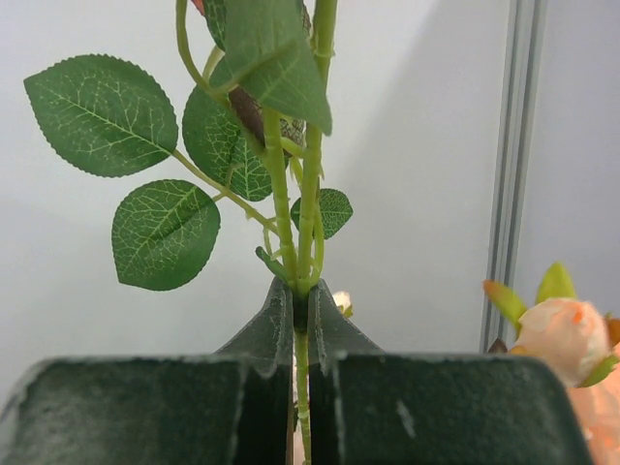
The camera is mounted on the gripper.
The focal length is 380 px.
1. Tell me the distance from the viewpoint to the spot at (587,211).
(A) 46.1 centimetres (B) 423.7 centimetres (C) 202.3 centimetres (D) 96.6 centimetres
(A) 46.1 centimetres
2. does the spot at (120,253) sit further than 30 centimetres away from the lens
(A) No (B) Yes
(A) No
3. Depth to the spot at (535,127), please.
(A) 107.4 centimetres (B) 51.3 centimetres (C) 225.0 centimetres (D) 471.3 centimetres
(B) 51.3 centimetres
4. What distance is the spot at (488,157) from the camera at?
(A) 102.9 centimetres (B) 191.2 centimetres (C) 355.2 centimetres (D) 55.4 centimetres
(D) 55.4 centimetres
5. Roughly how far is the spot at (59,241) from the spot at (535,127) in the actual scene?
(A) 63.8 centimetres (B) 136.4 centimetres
(A) 63.8 centimetres
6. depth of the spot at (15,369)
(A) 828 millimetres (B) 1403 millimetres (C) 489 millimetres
(C) 489 millimetres
